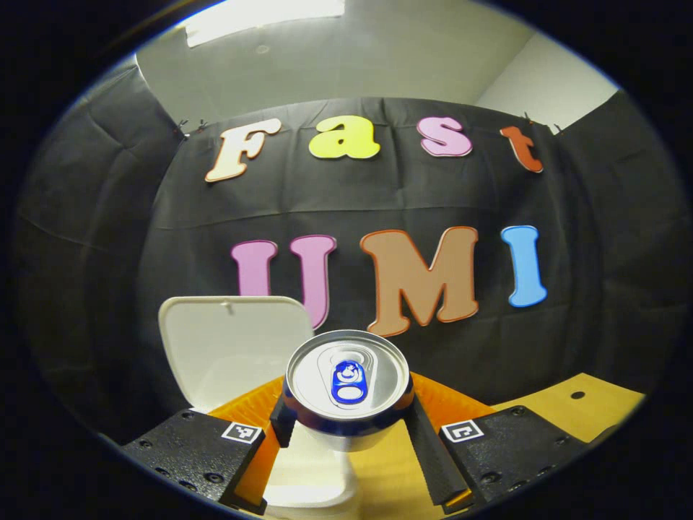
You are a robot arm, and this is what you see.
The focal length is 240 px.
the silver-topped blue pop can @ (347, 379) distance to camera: 0.093 m
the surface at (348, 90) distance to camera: 1.482 m
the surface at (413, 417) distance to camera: 0.084 m
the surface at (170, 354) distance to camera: 0.191 m
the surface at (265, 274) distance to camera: 0.598 m
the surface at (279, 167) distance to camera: 0.650 m
